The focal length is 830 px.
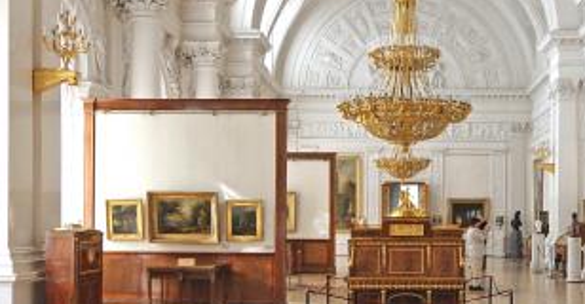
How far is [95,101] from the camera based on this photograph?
14.0 m

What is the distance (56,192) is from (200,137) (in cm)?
289

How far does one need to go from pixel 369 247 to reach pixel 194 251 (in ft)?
13.4

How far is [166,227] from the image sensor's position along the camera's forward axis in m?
13.8

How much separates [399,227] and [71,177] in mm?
6753

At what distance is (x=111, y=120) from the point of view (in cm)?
1403

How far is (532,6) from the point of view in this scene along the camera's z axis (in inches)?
1109

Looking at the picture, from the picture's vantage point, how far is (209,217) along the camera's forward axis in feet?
45.0

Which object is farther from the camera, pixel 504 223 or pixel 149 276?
pixel 504 223

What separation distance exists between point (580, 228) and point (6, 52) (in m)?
15.1

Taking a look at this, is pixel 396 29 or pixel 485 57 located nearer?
pixel 396 29

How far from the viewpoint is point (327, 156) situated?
23.1 metres

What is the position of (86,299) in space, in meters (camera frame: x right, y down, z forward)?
(-2.69, 1.96, 11.21)

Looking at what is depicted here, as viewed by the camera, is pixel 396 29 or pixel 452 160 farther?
pixel 452 160

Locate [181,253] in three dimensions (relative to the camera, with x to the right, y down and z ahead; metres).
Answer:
(-1.79, 1.68, 13.76)

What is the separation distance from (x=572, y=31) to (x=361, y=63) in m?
13.0

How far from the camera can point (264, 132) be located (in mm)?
13945

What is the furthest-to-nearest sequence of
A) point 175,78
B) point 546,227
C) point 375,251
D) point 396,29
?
point 546,227 > point 175,78 > point 396,29 > point 375,251

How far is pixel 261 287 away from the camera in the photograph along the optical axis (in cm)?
1365

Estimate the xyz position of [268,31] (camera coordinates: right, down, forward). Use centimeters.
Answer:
(-80, -444, 3145)

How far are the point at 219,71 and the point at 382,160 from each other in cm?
484

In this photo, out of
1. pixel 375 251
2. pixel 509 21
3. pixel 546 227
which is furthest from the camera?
pixel 509 21

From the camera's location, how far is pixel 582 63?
23.9m
